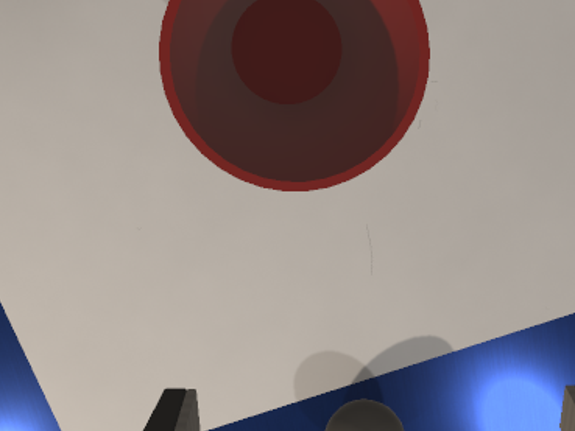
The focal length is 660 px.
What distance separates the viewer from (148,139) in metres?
0.298

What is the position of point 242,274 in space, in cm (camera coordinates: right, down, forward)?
(-2.1, 2.8, 31.7)

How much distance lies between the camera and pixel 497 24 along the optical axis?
0.288 meters

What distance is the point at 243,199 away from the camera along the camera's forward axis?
0.307 metres

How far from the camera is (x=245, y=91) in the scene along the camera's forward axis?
28.1 centimetres

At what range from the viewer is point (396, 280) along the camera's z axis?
1.050 feet

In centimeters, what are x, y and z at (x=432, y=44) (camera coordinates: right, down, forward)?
(6.5, -7.7, 29.0)

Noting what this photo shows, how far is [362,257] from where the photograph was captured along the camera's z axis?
0.316 metres

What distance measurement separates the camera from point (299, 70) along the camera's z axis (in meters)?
0.287

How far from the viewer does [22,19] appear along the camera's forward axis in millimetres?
283
